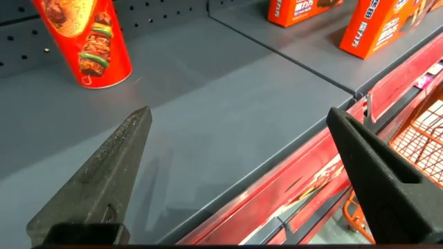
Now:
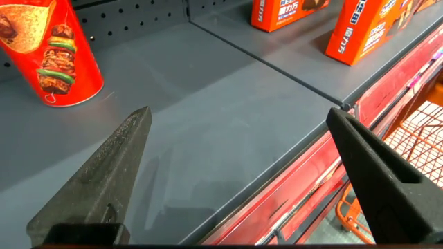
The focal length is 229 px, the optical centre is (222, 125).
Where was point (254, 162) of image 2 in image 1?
[272, 140]
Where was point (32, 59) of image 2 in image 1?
[76, 42]
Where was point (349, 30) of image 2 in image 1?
[364, 24]
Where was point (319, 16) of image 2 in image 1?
[333, 14]
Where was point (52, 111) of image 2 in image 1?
[86, 92]
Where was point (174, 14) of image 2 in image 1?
[194, 8]
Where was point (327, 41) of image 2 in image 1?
[342, 36]
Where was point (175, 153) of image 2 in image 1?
[200, 131]
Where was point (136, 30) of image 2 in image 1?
[160, 22]
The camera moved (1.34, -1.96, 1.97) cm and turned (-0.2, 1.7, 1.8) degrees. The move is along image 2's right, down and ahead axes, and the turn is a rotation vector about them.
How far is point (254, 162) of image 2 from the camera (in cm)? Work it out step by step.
Match in image 1: (272, 140)
Lens distortion: small
Without the rotation = (272, 140) rotated by (0.2, -1.7, -1.8) degrees = (265, 138)
Shift in y = 138 - 162 = -24 px
Pixels from centre = 138 - 125 = 13 px
Depth = (focal length · move down - pixels from centre · move ahead) / shift = (229 · (-1.96) - 13 · 1.97) / (-24) = (-448.84 - 25.61) / (-24) = -474.45 / (-24) = 19.8 cm
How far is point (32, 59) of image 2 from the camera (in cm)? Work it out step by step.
Match in image 1: (76, 42)
Lens distortion: small
Without the rotation = (76, 42) rotated by (0.2, -1.7, -1.8) degrees = (63, 44)
Shift in x = 63 - 32 = 31 px
Pixels from centre = 63 - 222 = -159 px
Depth = (focal length · move right - pixels from centre · move ahead) / shift = (229 · 1.34 - (-159) · 1.97) / 31 = (306.86 - (-313.23)) / 31 = 620.09 / 31 = 20.0 cm
